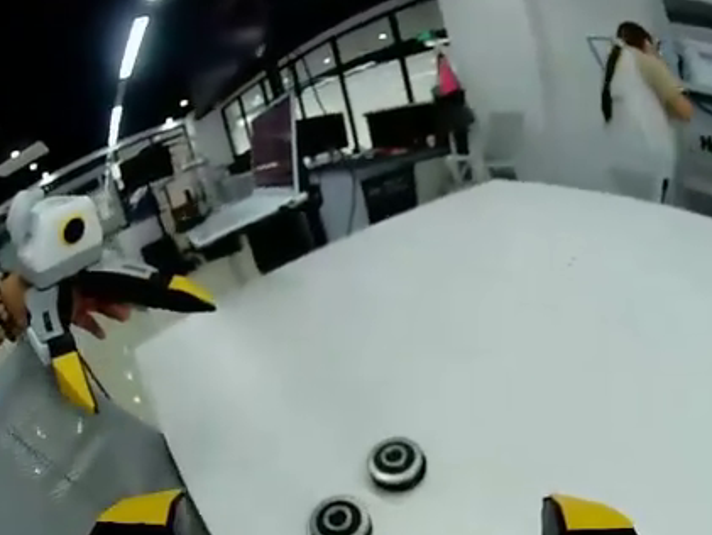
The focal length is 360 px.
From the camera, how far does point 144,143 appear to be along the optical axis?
15.880 ft

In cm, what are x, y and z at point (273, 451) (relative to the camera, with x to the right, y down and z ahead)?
(-7.5, 16.0, 28.0)

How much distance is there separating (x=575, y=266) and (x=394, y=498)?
45.1 cm

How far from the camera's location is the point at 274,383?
37.2 centimetres

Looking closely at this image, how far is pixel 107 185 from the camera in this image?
4.508 m

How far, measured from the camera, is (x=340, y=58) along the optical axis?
3.839 m

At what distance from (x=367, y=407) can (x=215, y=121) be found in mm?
5964

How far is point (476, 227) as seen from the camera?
72.2 centimetres

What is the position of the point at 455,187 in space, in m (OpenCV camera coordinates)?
(0.737, -0.619, 2.576)

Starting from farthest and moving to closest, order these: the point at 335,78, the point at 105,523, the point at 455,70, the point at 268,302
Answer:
the point at 335,78, the point at 455,70, the point at 268,302, the point at 105,523

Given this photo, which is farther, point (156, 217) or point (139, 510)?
point (156, 217)

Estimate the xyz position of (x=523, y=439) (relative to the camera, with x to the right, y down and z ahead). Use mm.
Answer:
(134, 133, 238)

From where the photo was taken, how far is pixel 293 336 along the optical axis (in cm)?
46.0

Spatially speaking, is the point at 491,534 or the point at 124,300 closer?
the point at 491,534

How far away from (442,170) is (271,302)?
7.260 feet

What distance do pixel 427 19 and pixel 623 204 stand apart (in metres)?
3.112

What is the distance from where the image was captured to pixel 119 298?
270 mm

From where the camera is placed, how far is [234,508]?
0.741 feet

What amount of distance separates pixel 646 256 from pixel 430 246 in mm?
411

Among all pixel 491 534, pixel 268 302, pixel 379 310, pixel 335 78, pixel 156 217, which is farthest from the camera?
pixel 335 78

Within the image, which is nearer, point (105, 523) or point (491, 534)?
point (105, 523)

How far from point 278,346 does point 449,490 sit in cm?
29.1

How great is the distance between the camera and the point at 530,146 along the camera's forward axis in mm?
1988
